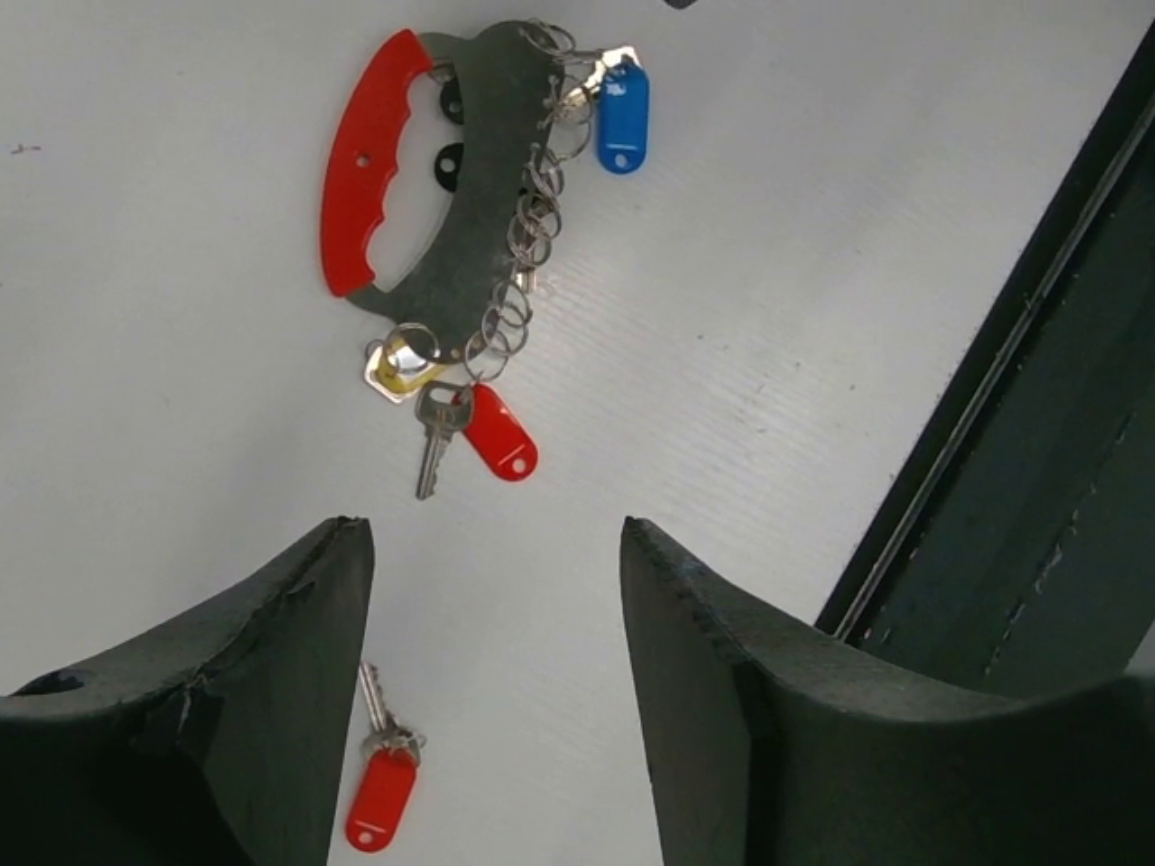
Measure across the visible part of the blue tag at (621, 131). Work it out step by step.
Real size ≈ 5.0 cm
Edge pixels: (619, 174), (625, 62)
Apparent size = √((625 − 619)² + (174 − 62)²) = 112 px
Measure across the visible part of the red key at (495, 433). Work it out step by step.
Real size ≈ 4.0 cm
Edge pixels: (474, 406), (528, 476)
Apparent size = √((528 − 474)² + (476 − 406)²) = 88 px
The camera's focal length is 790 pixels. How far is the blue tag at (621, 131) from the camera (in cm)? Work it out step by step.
Distance from the camera = focal length × real size / apparent size = 790 × 5.0 / 112 = 35.3 cm
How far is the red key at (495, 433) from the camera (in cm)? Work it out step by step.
Distance from the camera = focal length × real size / apparent size = 790 × 4.0 / 88 = 35.9 cm
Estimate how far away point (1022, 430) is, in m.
0.38
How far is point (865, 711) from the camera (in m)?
0.06
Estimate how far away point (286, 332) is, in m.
0.34
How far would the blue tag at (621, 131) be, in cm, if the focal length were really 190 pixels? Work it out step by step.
Distance from the camera = focal length × real size / apparent size = 190 × 5.0 / 112 = 8.5 cm
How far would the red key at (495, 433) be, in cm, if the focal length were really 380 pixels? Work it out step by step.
Distance from the camera = focal length × real size / apparent size = 380 × 4.0 / 88 = 17.3 cm
